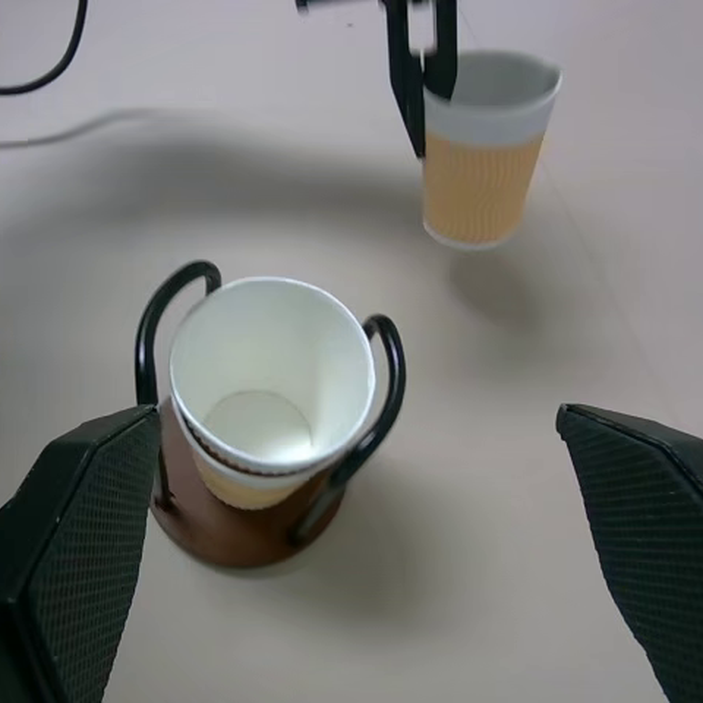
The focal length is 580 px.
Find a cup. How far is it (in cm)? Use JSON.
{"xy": [486, 131], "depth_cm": 28.3}
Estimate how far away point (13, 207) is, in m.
0.347
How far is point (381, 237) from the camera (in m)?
0.381
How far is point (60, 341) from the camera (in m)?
0.313
